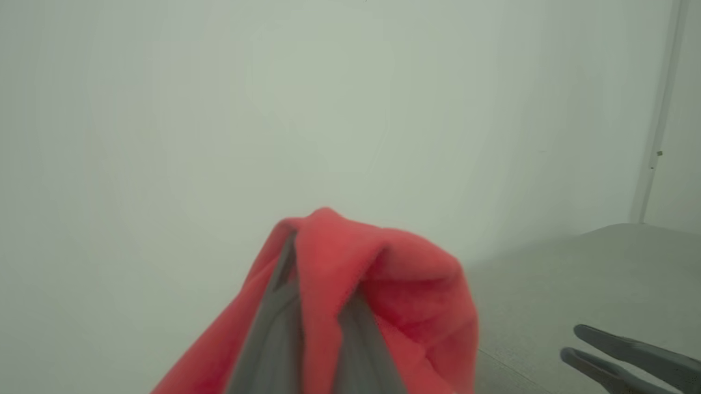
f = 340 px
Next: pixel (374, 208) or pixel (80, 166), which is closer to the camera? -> pixel (80, 166)
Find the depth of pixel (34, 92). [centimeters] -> 37.6
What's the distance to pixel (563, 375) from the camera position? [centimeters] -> 44.7
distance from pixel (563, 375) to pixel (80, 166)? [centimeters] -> 71.1
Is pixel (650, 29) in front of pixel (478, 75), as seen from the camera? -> no
